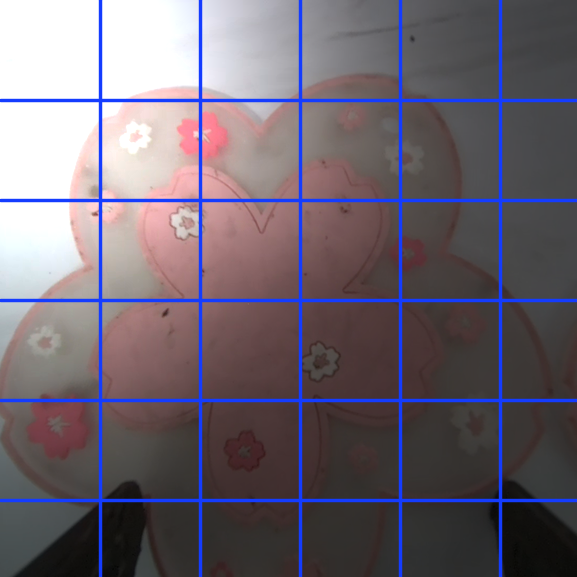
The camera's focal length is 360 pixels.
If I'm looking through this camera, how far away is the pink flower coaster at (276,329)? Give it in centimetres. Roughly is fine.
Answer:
~10 cm
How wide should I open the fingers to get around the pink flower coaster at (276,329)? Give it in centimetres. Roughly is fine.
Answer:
~15 cm
